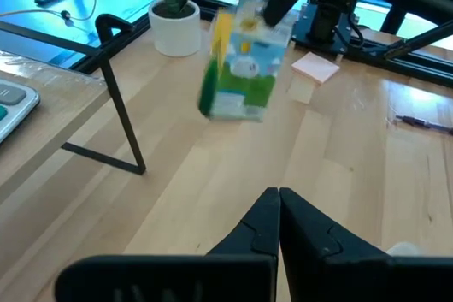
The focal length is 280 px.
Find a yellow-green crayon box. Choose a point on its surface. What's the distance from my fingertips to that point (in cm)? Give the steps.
Where the fingertips would meet: pixel (277, 205), depth ~ 11.0 cm
Yellow-green crayon box: pixel (248, 43), depth ~ 25.7 cm
Forward = object depth - fingertip depth = 25.7 - 11.0 = 14.7 cm
Right of the fingertips ~ -1.4 cm
Down from the fingertips ~ -12.5 cm
Straight-line distance = sqrt(forward**2 + right**2 + down**2) = sqrt(14.7**2 + (-1.4)**2 + (-12.5)**2) = 19.3 cm
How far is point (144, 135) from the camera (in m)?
0.415
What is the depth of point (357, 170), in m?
0.414
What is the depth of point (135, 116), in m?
0.437
